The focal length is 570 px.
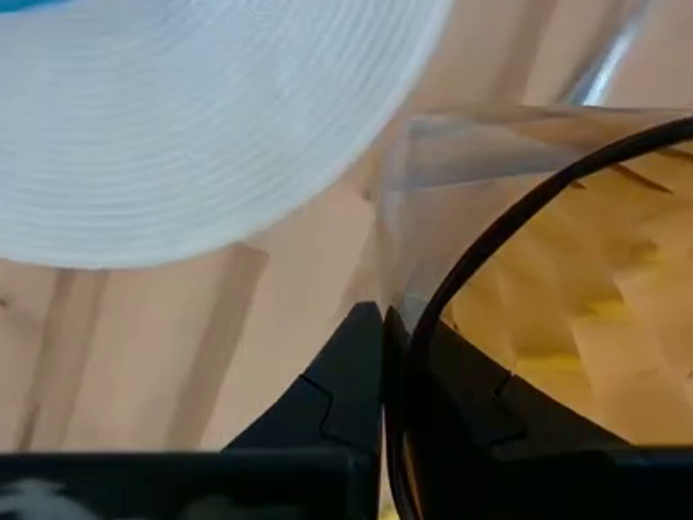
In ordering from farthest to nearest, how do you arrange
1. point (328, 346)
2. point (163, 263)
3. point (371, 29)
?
point (163, 263), point (371, 29), point (328, 346)

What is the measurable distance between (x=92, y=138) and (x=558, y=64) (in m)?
0.234

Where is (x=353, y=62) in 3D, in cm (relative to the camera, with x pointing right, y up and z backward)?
(0.3, 9.6, -27.5)

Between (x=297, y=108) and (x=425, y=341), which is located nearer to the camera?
(x=425, y=341)

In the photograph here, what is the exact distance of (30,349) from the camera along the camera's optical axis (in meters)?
0.308

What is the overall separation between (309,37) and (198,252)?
4.76 inches

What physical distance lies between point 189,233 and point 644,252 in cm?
21.6

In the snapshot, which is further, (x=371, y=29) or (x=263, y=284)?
(x=263, y=284)

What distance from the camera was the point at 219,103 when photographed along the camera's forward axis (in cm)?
27.8

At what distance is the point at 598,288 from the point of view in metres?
0.146

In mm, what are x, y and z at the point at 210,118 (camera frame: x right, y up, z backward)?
(-67, 69, -279)

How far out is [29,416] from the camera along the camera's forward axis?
31.8 centimetres

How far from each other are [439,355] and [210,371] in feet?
0.833

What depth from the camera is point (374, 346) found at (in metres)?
0.086

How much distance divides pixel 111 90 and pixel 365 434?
0.858 ft

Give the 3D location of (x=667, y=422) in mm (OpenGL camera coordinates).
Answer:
(76, -38, -136)

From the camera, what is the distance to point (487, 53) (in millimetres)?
279

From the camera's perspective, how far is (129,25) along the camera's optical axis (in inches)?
10.50

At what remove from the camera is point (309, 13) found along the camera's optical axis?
0.882ft

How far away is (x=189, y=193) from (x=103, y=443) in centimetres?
15.3

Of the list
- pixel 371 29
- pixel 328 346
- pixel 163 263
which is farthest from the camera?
pixel 163 263

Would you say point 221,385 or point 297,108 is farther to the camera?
point 221,385

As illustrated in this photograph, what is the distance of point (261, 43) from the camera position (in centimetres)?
27.1
